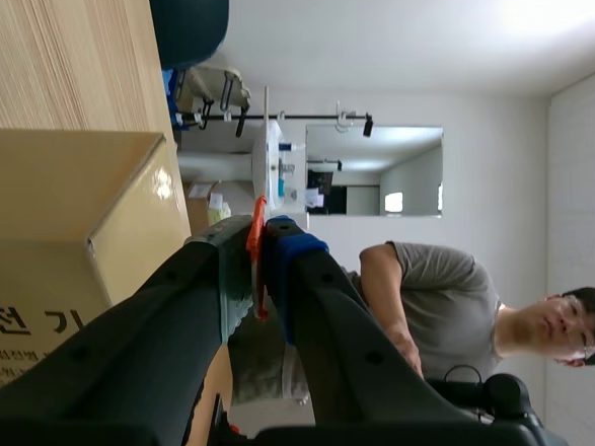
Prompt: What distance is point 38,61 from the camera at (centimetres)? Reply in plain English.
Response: The camera sees point 38,61 at a depth of 26.3 cm.

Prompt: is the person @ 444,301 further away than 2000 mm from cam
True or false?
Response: false

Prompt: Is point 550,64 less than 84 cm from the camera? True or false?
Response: false

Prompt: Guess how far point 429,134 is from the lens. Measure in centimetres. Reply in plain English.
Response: The z-distance from the camera to point 429,134 is 258.5 cm.

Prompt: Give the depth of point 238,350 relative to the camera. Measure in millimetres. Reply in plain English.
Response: From where the picture was taken, point 238,350 is about 1019 mm away.

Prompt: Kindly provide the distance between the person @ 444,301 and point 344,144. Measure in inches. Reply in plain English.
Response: Taking depth into account, the person @ 444,301 and point 344,144 are 81.1 in apart.

